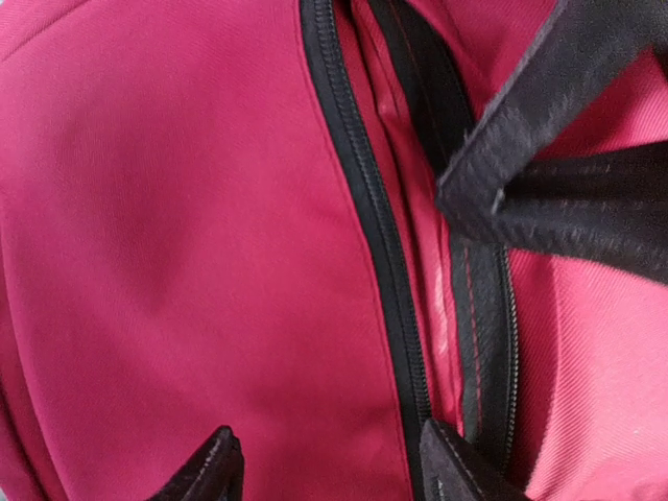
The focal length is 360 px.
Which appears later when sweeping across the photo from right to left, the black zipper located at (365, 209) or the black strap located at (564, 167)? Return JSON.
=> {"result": "the black zipper"}
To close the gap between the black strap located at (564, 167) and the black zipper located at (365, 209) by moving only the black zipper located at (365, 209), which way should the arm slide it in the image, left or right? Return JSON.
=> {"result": "right"}
